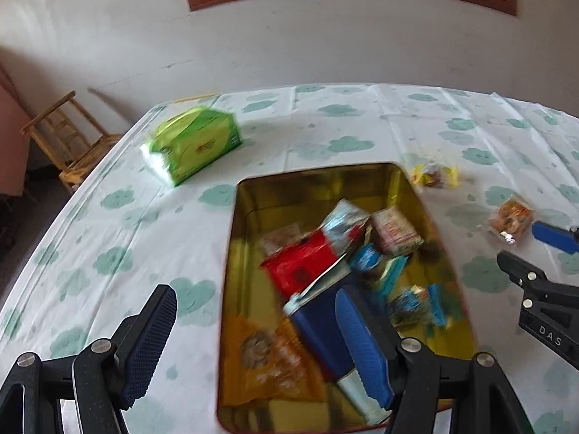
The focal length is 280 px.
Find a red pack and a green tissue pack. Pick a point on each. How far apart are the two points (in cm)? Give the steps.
Red pack: pixel (296, 266), depth ≈ 21.7 cm
Green tissue pack: pixel (187, 142), depth ≈ 37.9 cm
Difference across the image ≈ 19.3 cm
Depth difference = 37.9 - 21.7 = 16.2 cm
Total distance = sqrt(difference across the image^2 + depth difference^2) = sqrt(19.3^2 + 16.2^2) = 25.2 cm
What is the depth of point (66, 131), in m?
1.305
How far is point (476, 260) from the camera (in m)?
0.216
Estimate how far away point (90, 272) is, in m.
0.305
